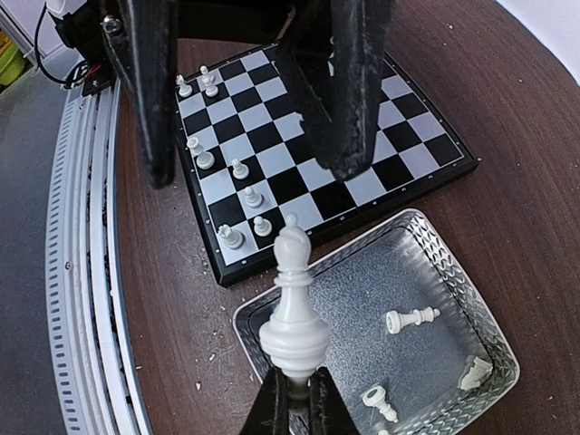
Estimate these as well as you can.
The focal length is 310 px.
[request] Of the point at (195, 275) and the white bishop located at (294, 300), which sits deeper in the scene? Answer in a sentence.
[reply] From the camera's viewpoint, the farther of the point at (195, 275) and the white bishop located at (294, 300) is the point at (195, 275).
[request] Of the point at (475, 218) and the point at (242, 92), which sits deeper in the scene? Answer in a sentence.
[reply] From the camera's viewpoint, the farther of the point at (475, 218) and the point at (242, 92) is the point at (242, 92).
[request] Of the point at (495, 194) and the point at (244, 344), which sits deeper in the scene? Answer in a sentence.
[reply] From the camera's viewpoint, the farther of the point at (495, 194) and the point at (244, 344) is the point at (495, 194).
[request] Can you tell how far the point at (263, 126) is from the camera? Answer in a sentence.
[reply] From the viewpoint of this photo, the point at (263, 126) is 317 mm away.
